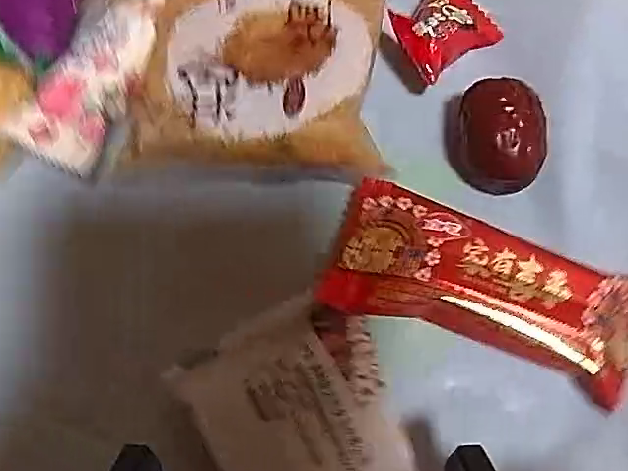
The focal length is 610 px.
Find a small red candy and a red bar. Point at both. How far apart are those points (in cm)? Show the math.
Small red candy: at (438, 26), depth ≈ 15.3 cm
Red bar: at (471, 288), depth ≈ 12.8 cm
Offset in the image plane ≈ 7.3 cm
Depth offset = 15.3 - 12.8 = 2.5 cm
Straight-line distance = √(offset in the image plane² + depth offset²) = √(7.3² + 2.5²) = 7.7 cm
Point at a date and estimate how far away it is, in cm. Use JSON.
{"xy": [498, 129], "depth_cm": 14.0}
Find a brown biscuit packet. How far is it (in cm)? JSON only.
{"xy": [265, 59], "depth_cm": 14.7}
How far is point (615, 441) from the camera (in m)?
0.13
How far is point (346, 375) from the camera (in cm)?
12.0
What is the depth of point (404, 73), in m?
0.17
